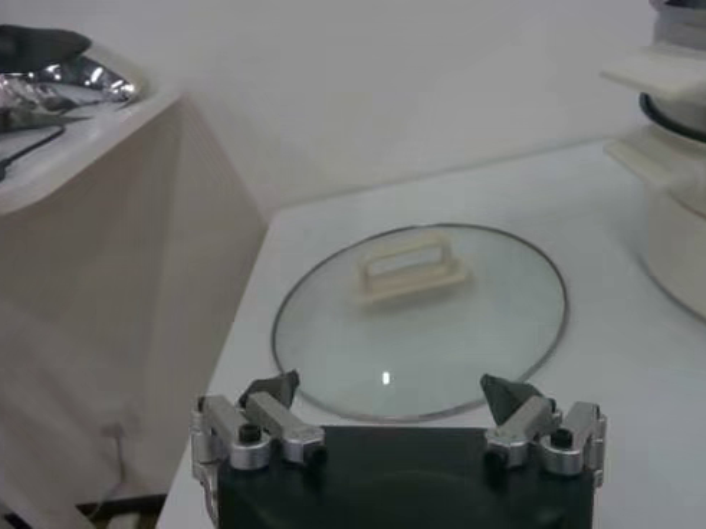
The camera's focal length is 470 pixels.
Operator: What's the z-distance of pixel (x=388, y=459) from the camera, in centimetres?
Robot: 15.0 centimetres
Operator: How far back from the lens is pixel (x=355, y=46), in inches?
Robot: 24.2 inches
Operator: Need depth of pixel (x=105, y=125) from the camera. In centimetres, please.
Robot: 51.3 centimetres
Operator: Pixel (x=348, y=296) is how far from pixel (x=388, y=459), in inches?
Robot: 13.6 inches
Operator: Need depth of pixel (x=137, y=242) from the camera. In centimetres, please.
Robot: 79.0 centimetres
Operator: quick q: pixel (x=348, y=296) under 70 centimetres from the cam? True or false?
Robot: True
